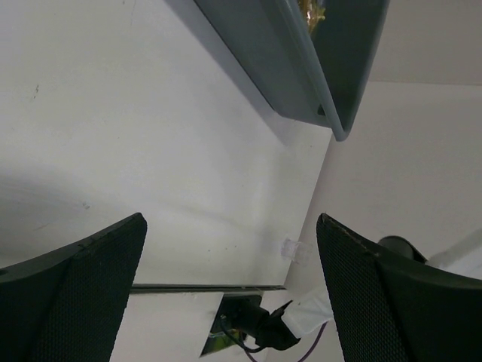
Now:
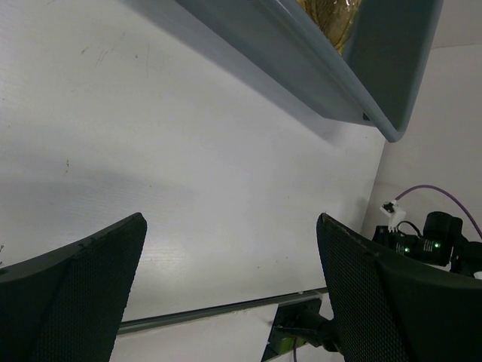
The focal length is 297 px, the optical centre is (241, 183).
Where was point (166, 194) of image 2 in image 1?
[132, 151]
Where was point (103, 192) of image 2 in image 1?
[69, 132]
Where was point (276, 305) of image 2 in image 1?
[222, 293]
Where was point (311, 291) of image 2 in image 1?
[252, 287]
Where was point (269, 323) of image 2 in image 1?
[213, 312]
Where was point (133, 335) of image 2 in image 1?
hidden
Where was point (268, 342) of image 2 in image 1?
[210, 333]
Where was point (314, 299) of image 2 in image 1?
[255, 295]
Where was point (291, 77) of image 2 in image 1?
[260, 63]
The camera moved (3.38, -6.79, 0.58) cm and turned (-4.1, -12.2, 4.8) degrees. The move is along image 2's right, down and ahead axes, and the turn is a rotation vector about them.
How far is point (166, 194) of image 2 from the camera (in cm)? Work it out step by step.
Same point in image 1: (132, 151)
Lens distortion: small
Without the rotation = (132, 151) rotated by (4.1, 12.2, -4.8) degrees = (196, 138)
Shift in y = 138 - 194 = -56 px
Pixels from centre = 138 - 183 = -45 px
Depth = (focal length * move down - pixels from centre * move ahead) / shift = (297 * (-6.79) - (-45) * 0.58) / (-56) = (-2016.63 - (-26.1)) / (-56) = -1990.53 / (-56) = 35.5 cm
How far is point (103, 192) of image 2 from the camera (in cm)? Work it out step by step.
Same point in image 1: (69, 132)
Lens distortion: small
Without the rotation = (69, 132) rotated by (4.1, 12.2, -4.8) degrees = (140, 127)
Shift in y = 127 - 192 = -65 px
Pixels from centre = 127 - 183 = -56 px
Depth = (focal length * move down - pixels from centre * move ahead) / shift = (297 * (-6.79) - (-56) * 0.58) / (-65) = (-2016.63 - (-32.48)) / (-65) = -1984.15 / (-65) = 30.5 cm
